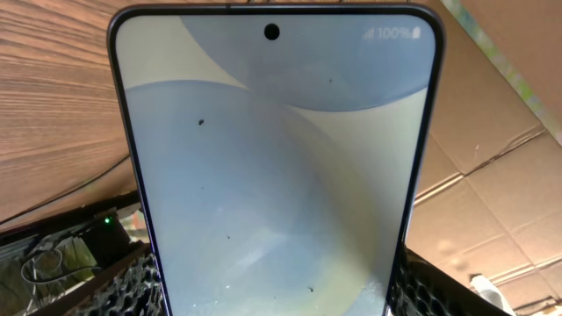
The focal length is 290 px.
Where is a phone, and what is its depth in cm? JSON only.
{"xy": [276, 95], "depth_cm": 6.8}
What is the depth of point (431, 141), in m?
0.798
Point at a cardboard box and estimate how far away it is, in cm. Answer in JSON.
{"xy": [486, 224], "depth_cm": 78.6}
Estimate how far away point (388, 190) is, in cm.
7.6
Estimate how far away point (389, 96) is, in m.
0.067
